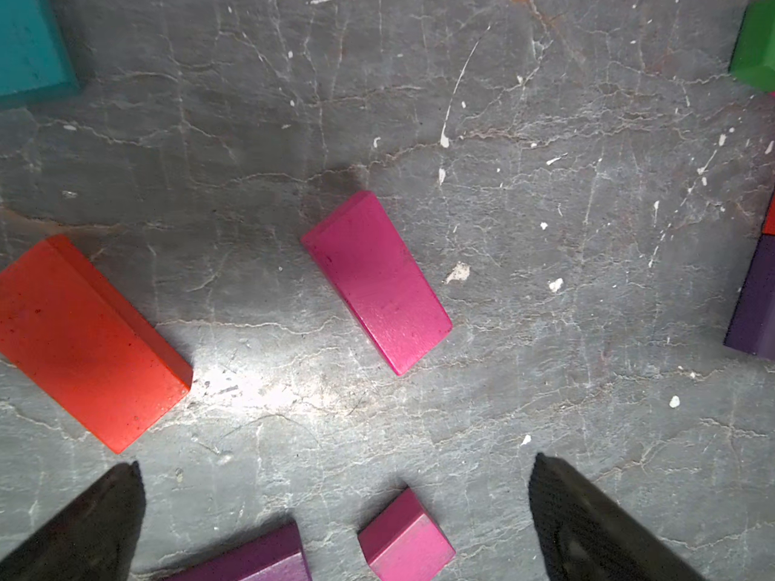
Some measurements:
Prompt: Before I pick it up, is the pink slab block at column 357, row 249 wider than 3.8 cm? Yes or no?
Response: No

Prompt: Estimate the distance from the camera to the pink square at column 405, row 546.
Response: 16.7 cm

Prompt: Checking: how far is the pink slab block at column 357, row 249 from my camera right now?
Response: 14.0 cm

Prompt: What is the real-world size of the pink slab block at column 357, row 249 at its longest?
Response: 6.1 cm

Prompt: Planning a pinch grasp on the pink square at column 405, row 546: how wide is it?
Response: 3.0 cm

